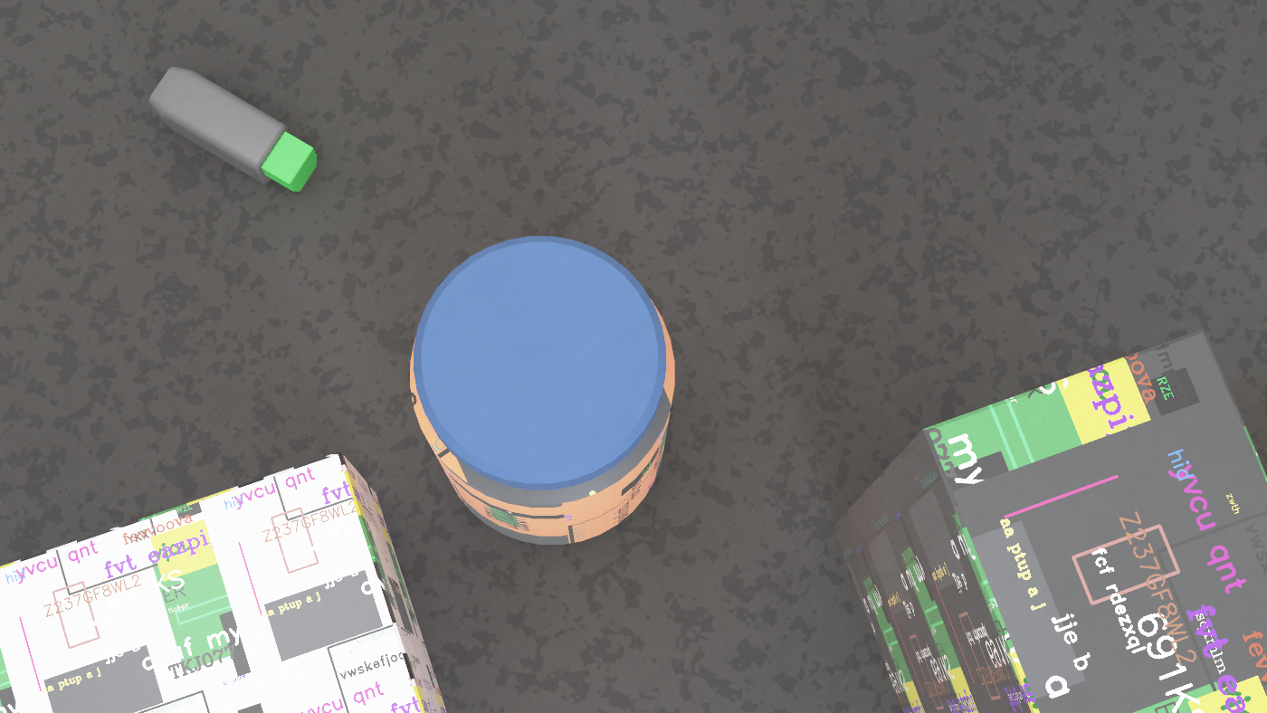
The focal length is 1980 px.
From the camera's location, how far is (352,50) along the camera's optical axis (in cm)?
59.8

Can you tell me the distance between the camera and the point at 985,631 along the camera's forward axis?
1.354ft

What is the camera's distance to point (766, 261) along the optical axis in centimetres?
58.6

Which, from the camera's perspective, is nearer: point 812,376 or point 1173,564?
point 1173,564

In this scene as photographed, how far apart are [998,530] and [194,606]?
20.2 cm

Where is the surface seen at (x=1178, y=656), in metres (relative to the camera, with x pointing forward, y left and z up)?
(0.396, -0.109, -0.060)

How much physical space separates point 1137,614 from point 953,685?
0.265ft

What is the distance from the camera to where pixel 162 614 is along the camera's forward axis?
486mm

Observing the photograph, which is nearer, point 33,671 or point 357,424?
point 33,671

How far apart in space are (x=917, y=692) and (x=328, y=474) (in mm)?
165

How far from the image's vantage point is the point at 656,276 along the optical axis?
1.918ft

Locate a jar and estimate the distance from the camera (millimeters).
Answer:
(544, 387), 462 millimeters

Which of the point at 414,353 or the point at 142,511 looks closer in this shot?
the point at 414,353

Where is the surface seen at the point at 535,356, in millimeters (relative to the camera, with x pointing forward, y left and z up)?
(464, 23, 0)

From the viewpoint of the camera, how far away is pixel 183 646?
0.484 metres

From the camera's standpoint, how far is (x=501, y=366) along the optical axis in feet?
1.520

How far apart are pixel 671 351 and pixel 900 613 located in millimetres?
92

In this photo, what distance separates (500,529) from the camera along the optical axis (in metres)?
0.552
